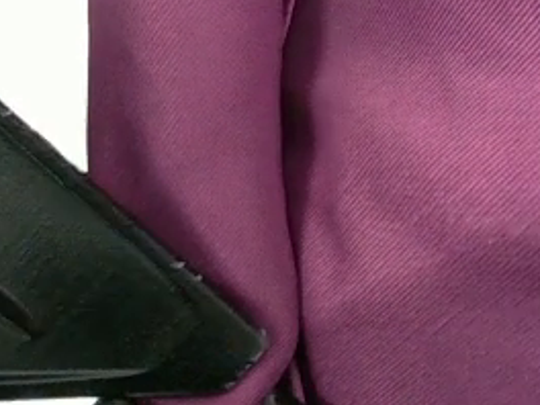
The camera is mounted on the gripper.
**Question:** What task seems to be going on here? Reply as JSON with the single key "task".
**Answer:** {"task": "handling or folding a piece of cloth"}

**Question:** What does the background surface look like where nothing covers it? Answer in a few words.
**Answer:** Plain, bright white

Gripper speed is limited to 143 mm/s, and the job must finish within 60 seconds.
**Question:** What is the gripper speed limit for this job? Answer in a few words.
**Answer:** 143 mm/s

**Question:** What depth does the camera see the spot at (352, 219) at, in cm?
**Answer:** 12.7 centimeters

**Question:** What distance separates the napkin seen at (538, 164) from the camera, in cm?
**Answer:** 10.1 centimeters

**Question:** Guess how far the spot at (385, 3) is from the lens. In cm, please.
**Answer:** 11.8 centimeters

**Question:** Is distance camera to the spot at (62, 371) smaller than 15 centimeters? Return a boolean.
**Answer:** True

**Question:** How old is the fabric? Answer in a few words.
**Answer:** Can't tell from the photo

